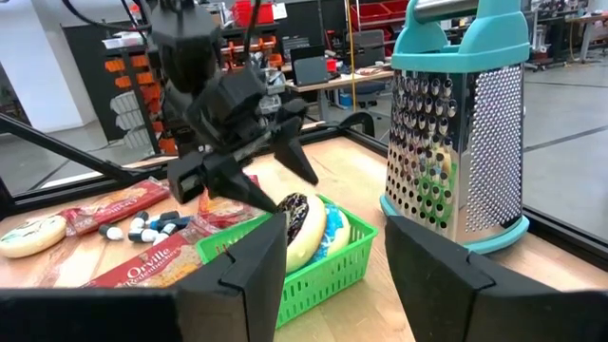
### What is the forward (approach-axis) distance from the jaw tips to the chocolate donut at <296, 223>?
150 mm

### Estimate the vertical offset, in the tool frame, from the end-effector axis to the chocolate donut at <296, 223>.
Down: 86 mm

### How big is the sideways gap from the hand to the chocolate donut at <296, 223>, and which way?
Left: 19 mm

